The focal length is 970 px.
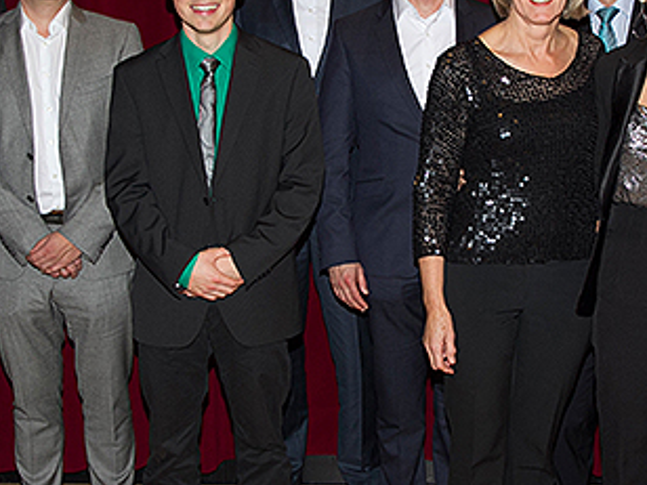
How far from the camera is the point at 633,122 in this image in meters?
2.53

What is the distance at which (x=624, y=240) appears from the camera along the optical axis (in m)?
2.55

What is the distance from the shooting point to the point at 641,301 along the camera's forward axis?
253 cm

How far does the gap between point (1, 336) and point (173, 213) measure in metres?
0.94

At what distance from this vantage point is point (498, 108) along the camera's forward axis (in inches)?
98.8

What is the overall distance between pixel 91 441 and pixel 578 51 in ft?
6.86

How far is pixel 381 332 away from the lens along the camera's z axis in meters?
3.20

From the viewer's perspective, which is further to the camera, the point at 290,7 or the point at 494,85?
the point at 290,7

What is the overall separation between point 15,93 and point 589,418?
2227 mm

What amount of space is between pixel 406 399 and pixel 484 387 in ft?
2.30

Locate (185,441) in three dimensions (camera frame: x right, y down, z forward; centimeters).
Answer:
(-41, 59, 289)

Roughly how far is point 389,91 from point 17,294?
1407 mm

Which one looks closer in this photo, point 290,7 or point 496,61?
point 496,61

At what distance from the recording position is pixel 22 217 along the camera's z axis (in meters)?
3.19

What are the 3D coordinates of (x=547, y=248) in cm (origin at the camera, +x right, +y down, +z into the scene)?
(59, 2, 253)

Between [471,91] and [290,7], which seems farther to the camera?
[290,7]

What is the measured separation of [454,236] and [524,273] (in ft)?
0.69

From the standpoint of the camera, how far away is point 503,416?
8.60 ft

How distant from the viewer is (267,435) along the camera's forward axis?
113 inches

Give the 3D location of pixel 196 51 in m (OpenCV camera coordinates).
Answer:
(-0.37, -0.56, 2.84)

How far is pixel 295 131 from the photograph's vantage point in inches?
112
